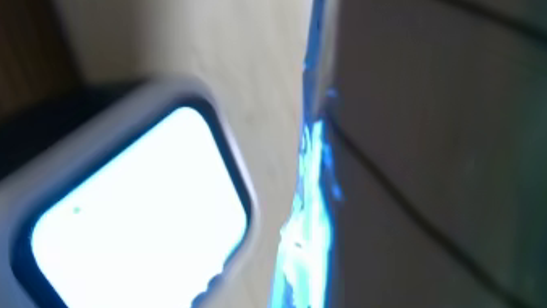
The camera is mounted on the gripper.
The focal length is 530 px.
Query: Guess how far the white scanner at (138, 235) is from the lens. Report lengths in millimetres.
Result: Around 187 mm
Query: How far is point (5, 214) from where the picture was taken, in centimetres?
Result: Around 15.3 cm
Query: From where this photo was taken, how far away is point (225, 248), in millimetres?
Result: Around 222 mm
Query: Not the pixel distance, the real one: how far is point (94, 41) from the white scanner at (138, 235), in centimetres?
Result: Around 12.2 cm
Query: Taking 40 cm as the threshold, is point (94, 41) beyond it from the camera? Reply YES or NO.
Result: NO
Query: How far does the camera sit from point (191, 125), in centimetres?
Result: Around 20.2 cm
